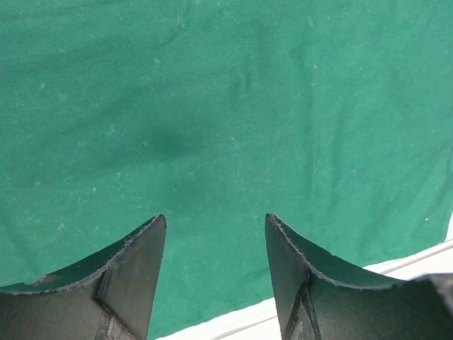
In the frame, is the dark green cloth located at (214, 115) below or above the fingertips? above
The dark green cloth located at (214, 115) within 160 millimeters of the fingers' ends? yes
